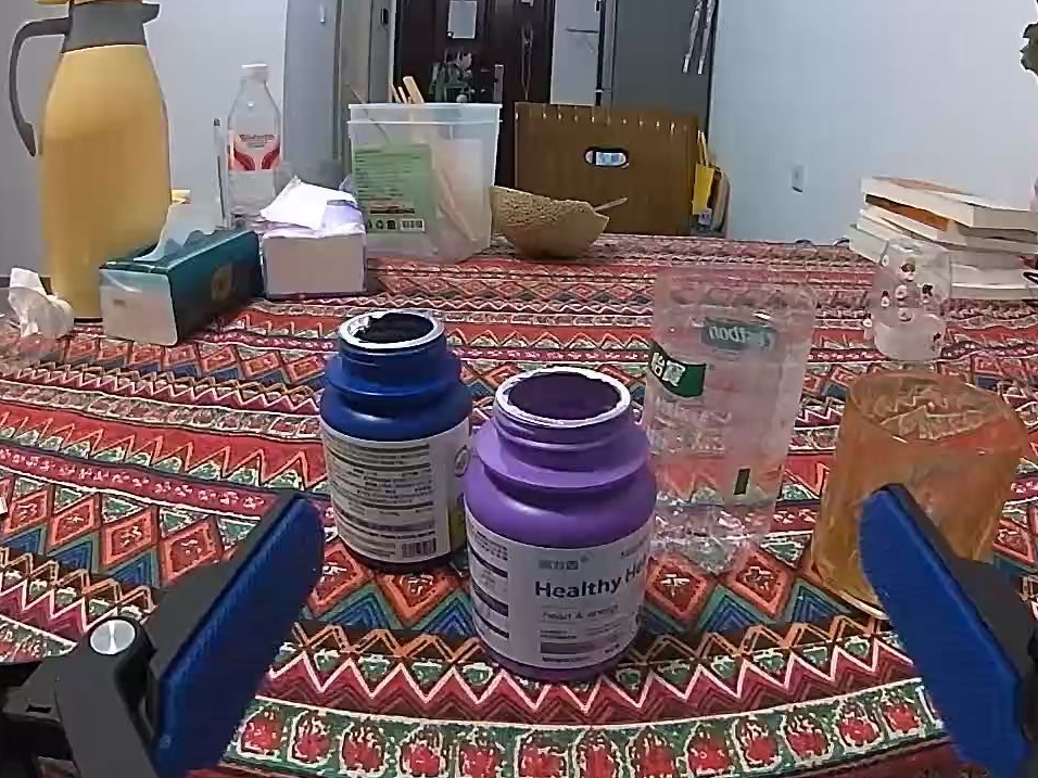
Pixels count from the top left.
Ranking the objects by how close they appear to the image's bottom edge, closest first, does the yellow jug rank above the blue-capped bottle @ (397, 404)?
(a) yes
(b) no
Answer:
b
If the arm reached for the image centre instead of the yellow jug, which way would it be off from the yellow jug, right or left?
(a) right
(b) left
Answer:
a
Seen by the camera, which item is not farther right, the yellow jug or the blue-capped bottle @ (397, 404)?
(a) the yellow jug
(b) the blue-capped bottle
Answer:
a
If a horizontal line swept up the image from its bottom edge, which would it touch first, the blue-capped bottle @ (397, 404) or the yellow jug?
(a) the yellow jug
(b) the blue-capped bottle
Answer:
b
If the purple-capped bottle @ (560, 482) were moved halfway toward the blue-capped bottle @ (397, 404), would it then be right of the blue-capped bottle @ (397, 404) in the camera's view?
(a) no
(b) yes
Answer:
b
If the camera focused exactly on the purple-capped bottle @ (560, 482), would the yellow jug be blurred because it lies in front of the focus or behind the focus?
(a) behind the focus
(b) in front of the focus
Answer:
a
